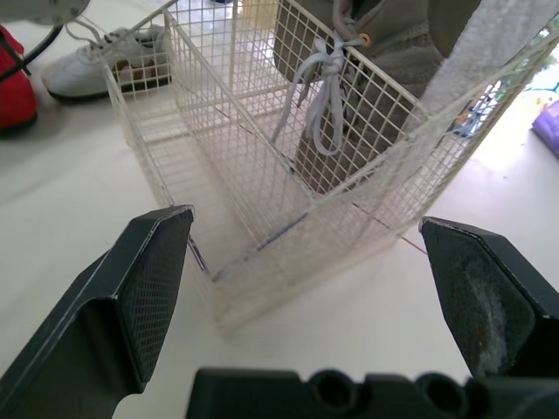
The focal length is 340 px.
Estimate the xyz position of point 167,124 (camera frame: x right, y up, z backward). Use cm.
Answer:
(-13.3, 10.1, -40.1)

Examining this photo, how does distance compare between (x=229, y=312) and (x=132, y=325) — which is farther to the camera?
(x=229, y=312)

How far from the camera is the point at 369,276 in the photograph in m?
0.29

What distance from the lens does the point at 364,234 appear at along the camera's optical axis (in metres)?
0.30

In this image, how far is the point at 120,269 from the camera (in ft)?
0.20

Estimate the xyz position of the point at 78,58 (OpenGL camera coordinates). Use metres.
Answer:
(-0.224, 0.168, -0.373)

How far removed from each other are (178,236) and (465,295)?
71 mm

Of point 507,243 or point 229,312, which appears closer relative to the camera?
point 507,243

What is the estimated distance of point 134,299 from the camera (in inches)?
2.48

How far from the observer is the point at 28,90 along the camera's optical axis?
0.37 meters

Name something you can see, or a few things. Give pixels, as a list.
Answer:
- small white shoe (96, 66)

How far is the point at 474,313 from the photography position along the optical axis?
73mm

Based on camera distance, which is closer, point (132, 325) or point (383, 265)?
point (132, 325)

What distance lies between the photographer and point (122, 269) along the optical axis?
0.205 feet

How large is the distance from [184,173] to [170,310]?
0.29 m

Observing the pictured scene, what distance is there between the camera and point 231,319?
0.865 ft

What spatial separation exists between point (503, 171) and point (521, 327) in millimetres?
414

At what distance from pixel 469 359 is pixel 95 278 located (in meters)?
0.08
